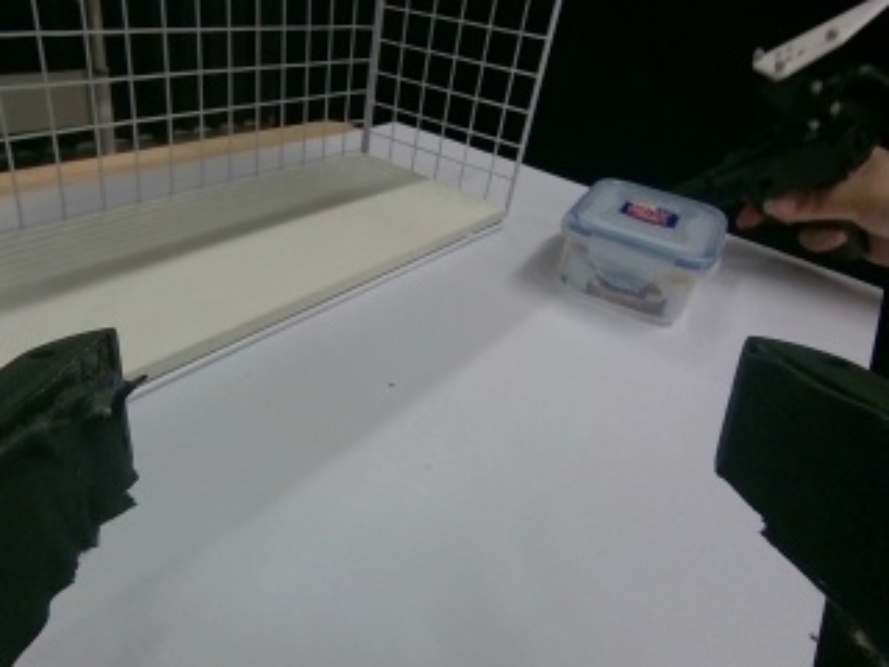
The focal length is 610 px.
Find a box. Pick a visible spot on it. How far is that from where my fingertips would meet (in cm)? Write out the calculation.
Where the fingertips would meet: pixel (418, 374), depth: about 11.4 cm
Box: pixel (643, 248), depth: about 36.7 cm
Forward = object depth - fingertip depth = 36.7 - 11.4 = 25.3 cm
Right of the fingertips: about 15.9 cm
Down from the fingertips: about -6.0 cm
Distance = sqrt(forward^2 + right^2 + down^2) = sqrt(25.3^2 + 15.9^2 + (-6.0)^2) = 30.5 cm
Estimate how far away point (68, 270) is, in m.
0.32
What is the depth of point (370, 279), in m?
0.38
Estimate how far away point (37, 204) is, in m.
0.39
